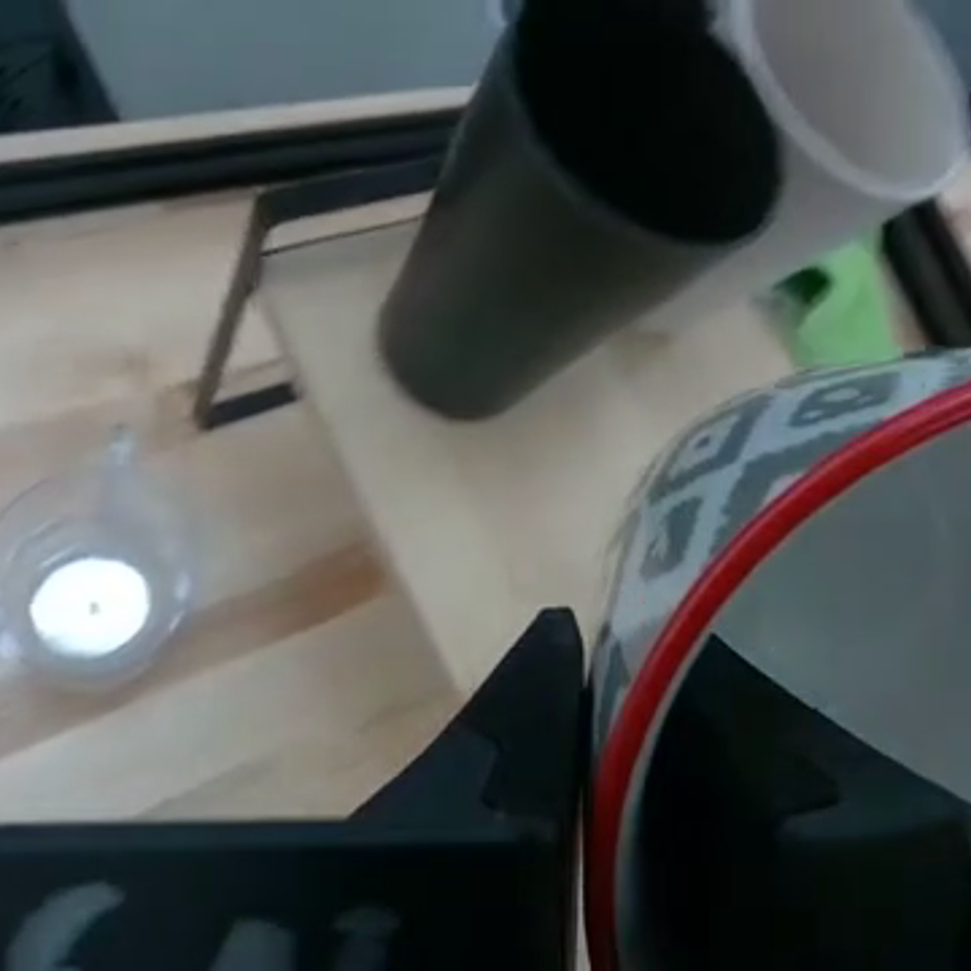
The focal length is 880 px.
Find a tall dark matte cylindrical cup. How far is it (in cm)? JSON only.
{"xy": [583, 257], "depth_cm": 20.1}
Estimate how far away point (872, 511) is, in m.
0.117
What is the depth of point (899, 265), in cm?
68.9
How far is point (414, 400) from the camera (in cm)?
30.2
